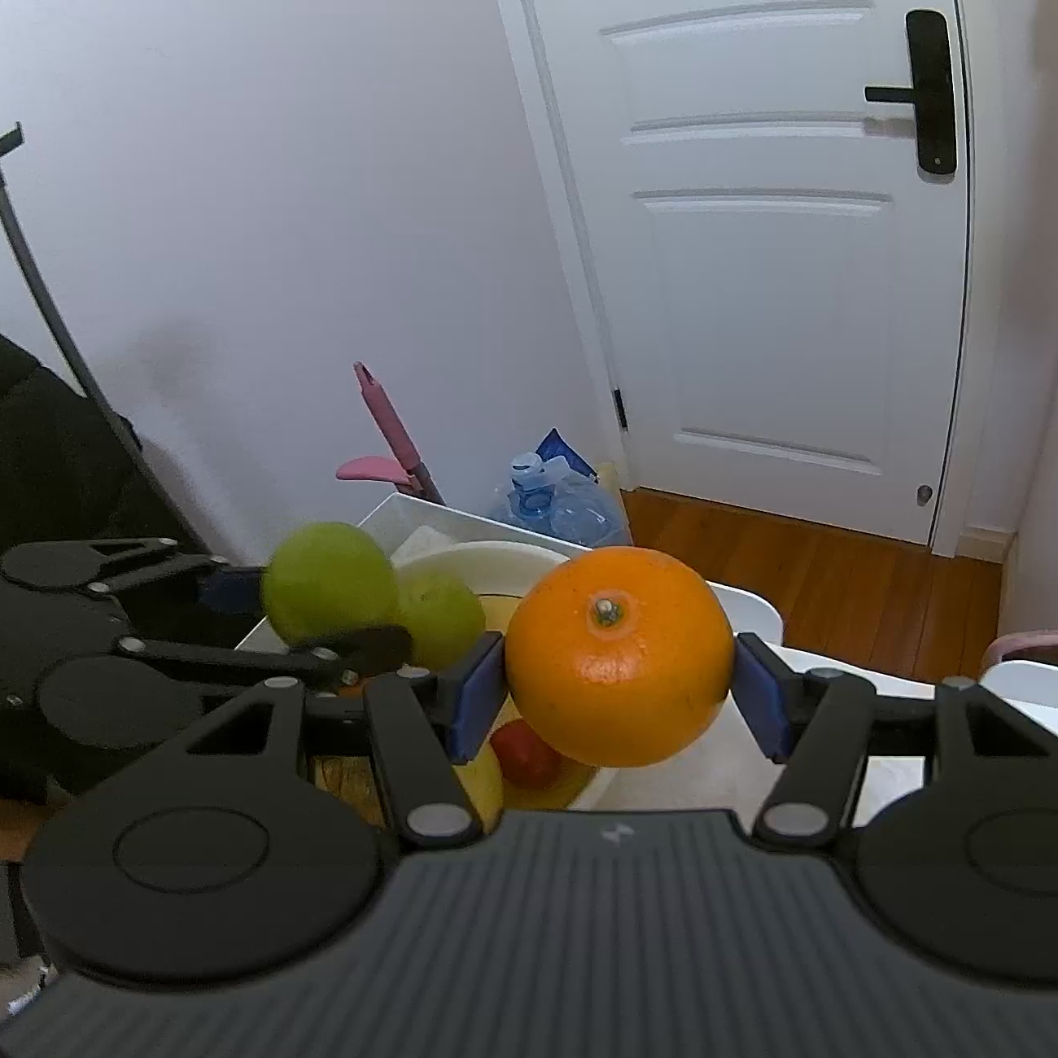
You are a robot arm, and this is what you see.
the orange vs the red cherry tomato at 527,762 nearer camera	the orange
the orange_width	0.05 m
